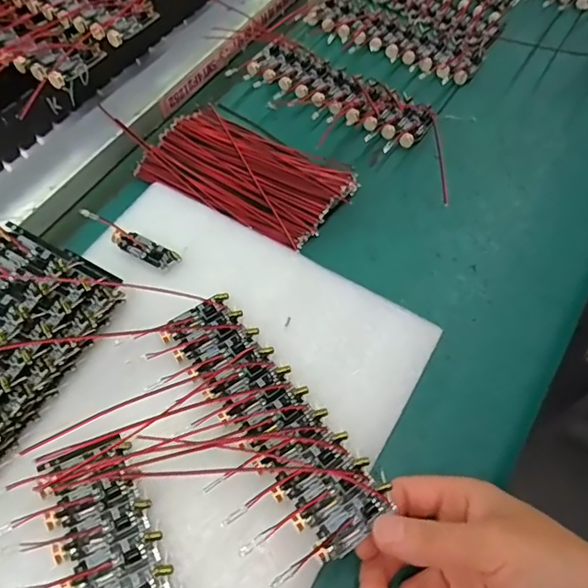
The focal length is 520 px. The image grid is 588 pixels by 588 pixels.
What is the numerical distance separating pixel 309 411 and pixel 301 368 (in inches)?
1.27

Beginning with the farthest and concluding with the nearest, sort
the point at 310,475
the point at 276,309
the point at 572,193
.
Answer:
the point at 572,193 > the point at 276,309 > the point at 310,475

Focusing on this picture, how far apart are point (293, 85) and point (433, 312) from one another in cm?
22.7

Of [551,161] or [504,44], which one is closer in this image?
[551,161]

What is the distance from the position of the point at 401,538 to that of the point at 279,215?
0.694ft

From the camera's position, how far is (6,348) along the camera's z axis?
264 millimetres

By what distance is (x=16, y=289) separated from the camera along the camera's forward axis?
0.275m

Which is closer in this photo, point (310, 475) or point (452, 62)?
point (310, 475)

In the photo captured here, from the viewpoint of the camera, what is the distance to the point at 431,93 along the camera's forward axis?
0.425 meters

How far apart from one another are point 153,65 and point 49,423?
0.947 feet

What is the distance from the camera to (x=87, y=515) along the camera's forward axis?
253 mm

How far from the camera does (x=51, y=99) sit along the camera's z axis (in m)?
0.366

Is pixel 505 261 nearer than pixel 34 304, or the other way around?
pixel 34 304

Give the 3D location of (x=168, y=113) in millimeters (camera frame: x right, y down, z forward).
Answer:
(-98, -141, 407)

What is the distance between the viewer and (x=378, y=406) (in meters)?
0.291

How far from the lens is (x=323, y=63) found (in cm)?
43.7

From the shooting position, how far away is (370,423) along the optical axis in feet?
0.935

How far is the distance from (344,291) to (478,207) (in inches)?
5.00

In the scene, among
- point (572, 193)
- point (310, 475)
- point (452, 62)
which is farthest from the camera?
point (452, 62)

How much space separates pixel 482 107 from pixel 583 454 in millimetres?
790

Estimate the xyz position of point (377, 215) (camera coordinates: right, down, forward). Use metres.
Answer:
(0.058, -0.054, 0.363)

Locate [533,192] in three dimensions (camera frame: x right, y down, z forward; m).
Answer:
(0.177, -0.075, 0.387)

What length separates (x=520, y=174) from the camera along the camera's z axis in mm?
392
